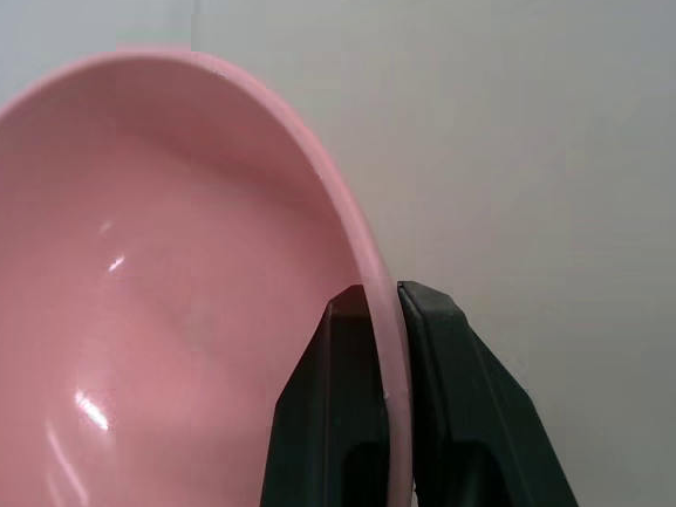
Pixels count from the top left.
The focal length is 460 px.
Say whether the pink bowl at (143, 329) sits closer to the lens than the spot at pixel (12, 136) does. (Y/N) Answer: N
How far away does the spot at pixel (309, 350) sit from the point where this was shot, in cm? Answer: 7.0
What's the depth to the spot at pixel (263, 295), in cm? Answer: 12.6
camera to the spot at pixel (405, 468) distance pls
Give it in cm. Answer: 6.4
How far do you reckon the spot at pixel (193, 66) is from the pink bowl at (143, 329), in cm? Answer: 8.4
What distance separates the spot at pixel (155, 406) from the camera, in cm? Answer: 13.9
